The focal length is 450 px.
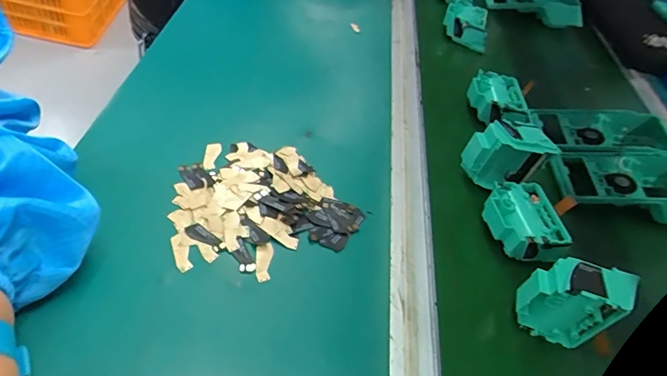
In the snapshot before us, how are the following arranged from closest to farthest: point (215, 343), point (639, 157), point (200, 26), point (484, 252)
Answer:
point (215, 343)
point (484, 252)
point (639, 157)
point (200, 26)

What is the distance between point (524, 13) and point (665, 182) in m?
0.472

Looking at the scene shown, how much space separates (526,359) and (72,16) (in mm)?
1728

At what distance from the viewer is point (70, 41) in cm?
155.9

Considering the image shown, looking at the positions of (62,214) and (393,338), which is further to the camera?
(393,338)

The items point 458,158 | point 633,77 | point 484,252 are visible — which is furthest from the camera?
point 633,77

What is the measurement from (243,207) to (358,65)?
0.323m

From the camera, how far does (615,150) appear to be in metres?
0.571

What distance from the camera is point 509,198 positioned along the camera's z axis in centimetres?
45.2

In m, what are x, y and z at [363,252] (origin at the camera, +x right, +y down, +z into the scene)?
(0.027, 0.058, 0.404)

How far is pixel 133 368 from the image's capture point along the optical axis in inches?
11.90

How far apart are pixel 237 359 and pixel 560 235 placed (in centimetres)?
32.0

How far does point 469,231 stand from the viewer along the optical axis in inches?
18.47

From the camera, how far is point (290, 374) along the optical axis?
1.054 feet

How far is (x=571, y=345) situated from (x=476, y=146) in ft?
0.695

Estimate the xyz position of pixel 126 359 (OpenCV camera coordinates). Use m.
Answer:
(-0.141, 0.117, 0.304)

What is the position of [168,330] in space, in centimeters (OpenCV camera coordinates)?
(-12.0, 10.4, 32.3)

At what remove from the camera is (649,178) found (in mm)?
594

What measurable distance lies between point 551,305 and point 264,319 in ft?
0.764

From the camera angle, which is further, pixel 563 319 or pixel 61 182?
pixel 563 319

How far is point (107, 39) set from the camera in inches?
74.96

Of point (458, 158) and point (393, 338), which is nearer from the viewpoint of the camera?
point (393, 338)

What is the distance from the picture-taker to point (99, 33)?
1.616 meters
